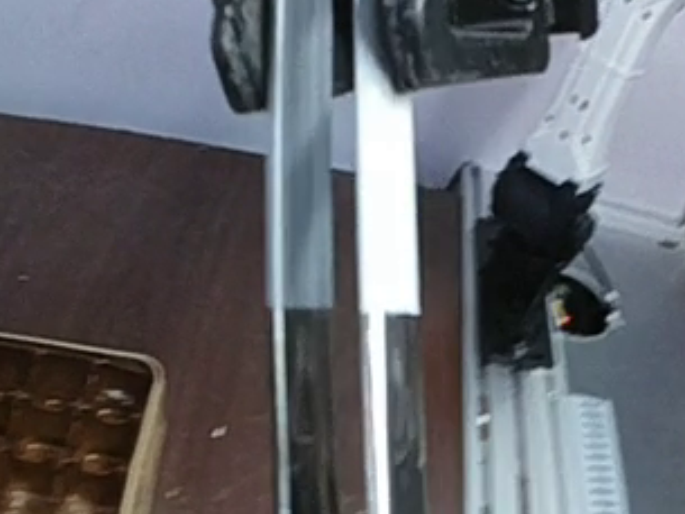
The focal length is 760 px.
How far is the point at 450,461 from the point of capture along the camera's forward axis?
1.781 ft

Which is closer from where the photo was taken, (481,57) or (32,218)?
(481,57)

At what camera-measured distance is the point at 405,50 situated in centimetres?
12.3

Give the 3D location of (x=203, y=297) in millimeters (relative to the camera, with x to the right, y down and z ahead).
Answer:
(-118, 33, 634)

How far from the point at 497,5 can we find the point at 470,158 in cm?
71.4

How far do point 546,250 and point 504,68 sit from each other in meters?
0.490

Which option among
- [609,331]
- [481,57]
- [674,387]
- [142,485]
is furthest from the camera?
[609,331]

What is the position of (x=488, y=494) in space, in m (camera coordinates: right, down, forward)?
(0.106, 0.173, 0.525)

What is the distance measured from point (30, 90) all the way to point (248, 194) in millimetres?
344

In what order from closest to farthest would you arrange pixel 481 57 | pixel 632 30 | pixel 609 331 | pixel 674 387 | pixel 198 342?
pixel 481 57, pixel 632 30, pixel 198 342, pixel 674 387, pixel 609 331

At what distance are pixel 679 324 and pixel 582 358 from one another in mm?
144

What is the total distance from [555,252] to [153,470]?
1.215 ft

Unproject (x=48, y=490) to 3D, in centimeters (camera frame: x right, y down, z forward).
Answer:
(-18.1, 13.4, 41.9)

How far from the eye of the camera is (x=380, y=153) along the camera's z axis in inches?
4.91

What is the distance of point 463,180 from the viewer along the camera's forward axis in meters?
0.848

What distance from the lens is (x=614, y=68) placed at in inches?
20.63

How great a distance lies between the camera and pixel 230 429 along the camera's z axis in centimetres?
53.5

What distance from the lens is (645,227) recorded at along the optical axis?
842mm

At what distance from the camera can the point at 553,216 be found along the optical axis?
592mm

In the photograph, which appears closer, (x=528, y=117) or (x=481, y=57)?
(x=481, y=57)

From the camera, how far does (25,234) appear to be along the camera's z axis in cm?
66.0

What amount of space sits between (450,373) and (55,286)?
1.126 ft
